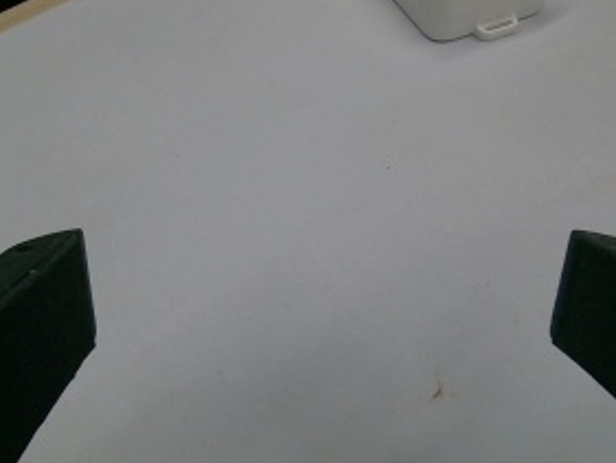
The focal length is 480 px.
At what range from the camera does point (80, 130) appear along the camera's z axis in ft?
0.89

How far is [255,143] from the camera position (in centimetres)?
24.3

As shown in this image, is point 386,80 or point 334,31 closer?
point 386,80

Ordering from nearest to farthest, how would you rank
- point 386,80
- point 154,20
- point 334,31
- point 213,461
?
1. point 213,461
2. point 386,80
3. point 334,31
4. point 154,20

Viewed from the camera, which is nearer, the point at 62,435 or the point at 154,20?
the point at 62,435

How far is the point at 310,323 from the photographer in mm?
178

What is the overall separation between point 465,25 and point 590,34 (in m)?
0.07

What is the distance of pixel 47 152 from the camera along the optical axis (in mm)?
262

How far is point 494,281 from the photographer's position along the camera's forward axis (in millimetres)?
180

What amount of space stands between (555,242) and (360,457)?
4.34 inches

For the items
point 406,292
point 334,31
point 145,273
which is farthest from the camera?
point 334,31

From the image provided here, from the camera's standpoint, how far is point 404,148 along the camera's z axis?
22.8 centimetres

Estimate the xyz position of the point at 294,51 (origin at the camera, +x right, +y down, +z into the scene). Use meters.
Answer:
(-0.008, -0.109, 0.290)

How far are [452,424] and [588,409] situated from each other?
0.04 metres

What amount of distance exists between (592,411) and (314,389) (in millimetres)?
87

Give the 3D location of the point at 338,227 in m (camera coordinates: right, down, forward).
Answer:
(0.013, -0.002, 0.204)

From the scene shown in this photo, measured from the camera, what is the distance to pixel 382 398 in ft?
0.52

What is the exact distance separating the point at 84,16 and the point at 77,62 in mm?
65

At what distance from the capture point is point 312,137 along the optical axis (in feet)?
0.79

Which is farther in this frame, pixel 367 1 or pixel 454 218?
pixel 367 1

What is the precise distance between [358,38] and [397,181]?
0.12 meters

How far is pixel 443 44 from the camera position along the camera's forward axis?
27.4 cm

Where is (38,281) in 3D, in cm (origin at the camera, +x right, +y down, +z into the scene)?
(-4.2, 0.8, 7.2)
